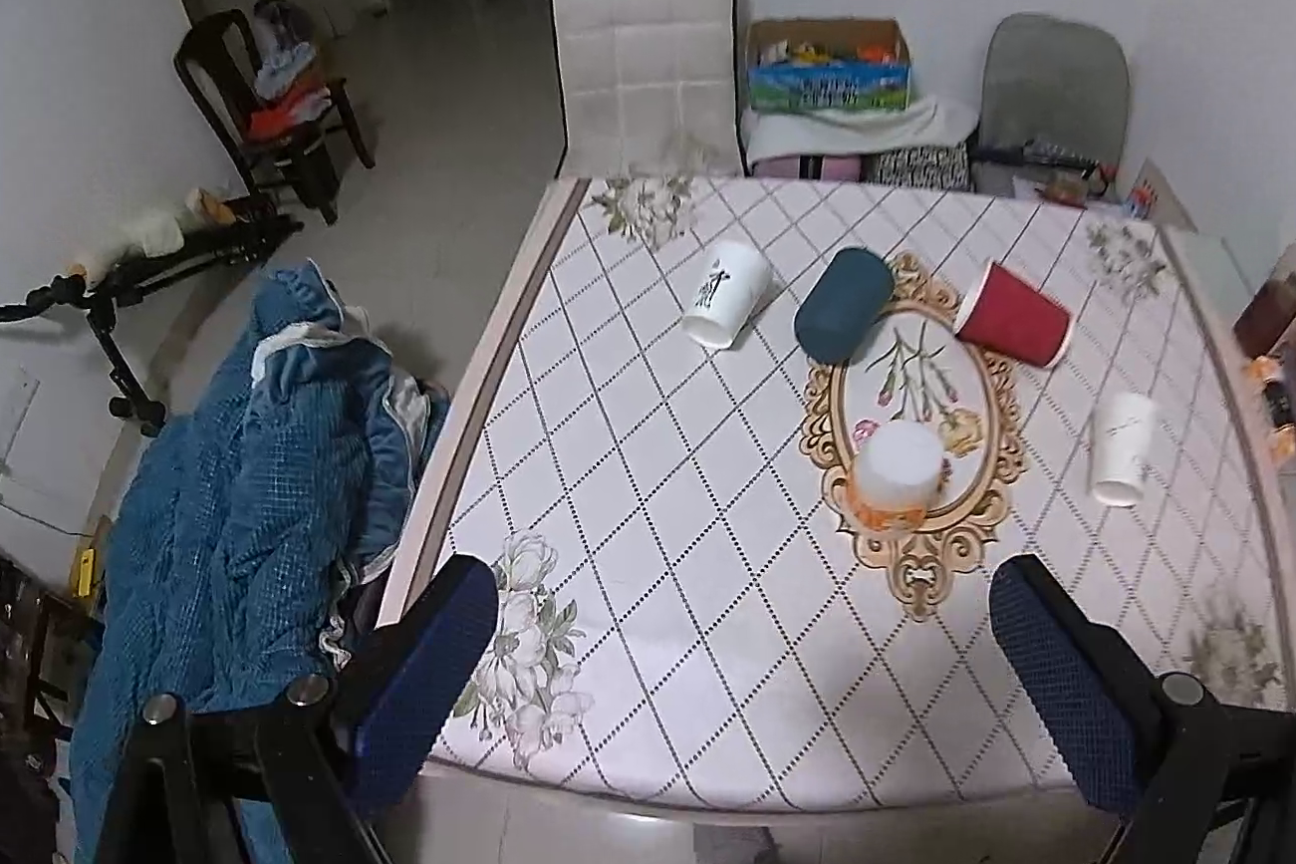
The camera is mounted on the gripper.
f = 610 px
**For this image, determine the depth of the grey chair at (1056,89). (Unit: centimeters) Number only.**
121.3

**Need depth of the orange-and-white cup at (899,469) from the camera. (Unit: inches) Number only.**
16.8

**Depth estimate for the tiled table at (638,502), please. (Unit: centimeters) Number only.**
51.4

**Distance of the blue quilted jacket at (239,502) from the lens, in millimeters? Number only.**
734

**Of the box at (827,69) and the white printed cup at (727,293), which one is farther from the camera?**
box

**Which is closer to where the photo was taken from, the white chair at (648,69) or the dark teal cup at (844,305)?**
dark teal cup

